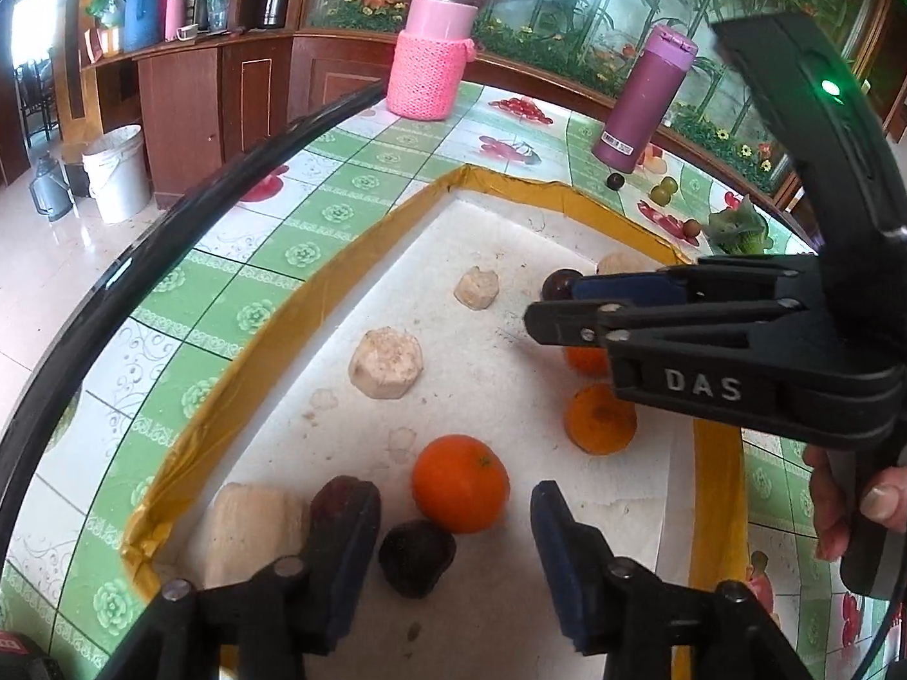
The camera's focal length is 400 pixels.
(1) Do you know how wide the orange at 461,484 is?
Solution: My estimate is 3.4 centimeters.
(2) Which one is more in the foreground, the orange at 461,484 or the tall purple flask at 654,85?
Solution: The orange is closest.
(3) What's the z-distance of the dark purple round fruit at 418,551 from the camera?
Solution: 11.8 centimeters, roughly.
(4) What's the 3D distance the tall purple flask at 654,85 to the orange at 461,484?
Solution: roughly 50.1 centimeters
